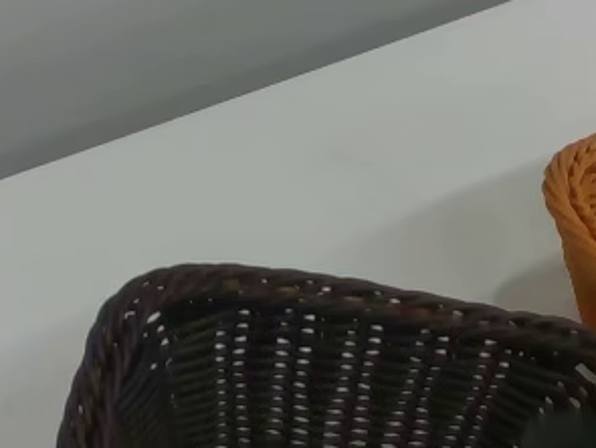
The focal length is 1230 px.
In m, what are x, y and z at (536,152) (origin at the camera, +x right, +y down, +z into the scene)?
(0.137, -0.041, 0.709)

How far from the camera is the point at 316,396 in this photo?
51.3 cm

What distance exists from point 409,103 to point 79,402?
13.80 inches

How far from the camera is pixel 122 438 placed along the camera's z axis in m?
0.460

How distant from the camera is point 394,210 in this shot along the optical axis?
2.192 feet

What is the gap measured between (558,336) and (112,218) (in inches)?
10.61

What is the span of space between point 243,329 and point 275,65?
1.169 ft

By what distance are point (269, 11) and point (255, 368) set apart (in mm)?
329

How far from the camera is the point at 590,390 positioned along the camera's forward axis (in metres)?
0.472

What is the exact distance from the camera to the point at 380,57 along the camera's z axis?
0.756 meters

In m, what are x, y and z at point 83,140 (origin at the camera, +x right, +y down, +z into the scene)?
(-0.135, -0.053, 0.782)

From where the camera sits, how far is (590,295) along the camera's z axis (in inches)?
21.09

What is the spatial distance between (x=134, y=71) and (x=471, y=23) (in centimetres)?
21.5

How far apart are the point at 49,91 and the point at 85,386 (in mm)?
334

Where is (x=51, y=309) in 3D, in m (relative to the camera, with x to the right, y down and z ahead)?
(-0.120, 0.042, 0.606)

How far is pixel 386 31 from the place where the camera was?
83.7 cm

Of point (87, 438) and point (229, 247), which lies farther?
point (229, 247)

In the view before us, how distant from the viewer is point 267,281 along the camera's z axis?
48.0cm

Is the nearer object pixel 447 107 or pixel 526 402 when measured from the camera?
pixel 526 402

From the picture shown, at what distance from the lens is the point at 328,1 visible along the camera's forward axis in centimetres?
78.8

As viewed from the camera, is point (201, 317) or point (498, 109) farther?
point (498, 109)
